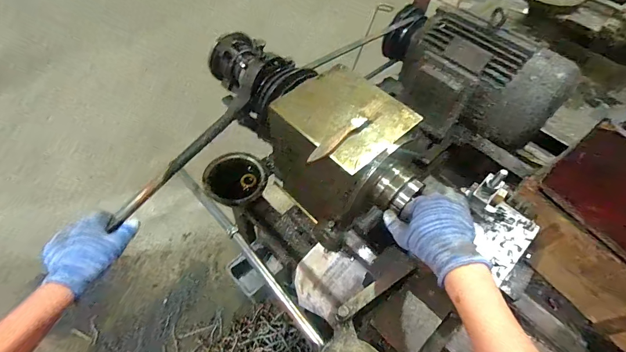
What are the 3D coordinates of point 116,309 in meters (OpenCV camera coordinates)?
(-0.761, 0.518, 1.281)

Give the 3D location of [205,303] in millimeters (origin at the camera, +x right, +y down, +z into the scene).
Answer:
(-422, 502, 1303)

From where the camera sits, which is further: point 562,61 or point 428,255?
point 562,61

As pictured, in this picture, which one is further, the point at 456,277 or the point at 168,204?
the point at 168,204

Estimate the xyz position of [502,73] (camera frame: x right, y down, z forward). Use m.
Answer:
(0.356, -0.193, 0.624)

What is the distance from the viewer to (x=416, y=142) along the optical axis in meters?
0.751

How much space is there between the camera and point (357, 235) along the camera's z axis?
1.839 ft

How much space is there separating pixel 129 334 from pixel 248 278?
2.863ft

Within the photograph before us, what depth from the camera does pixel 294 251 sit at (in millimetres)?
692

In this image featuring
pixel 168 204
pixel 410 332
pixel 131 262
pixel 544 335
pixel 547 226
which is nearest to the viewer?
pixel 410 332

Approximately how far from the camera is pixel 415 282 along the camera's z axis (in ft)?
1.598

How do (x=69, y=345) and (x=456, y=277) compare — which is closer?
(x=456, y=277)

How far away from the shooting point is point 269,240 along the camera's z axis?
29.00 inches

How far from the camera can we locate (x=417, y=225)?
403 millimetres

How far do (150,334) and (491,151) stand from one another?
1318 millimetres

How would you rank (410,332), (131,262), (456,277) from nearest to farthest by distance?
(456,277)
(410,332)
(131,262)

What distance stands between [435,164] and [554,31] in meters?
0.708

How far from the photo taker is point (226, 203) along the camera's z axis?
69.9cm

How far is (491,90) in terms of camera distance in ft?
2.044

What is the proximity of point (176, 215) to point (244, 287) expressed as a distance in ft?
3.227

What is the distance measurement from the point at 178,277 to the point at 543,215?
4.241ft

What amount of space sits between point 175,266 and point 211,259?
6.03 inches

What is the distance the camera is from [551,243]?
0.608m
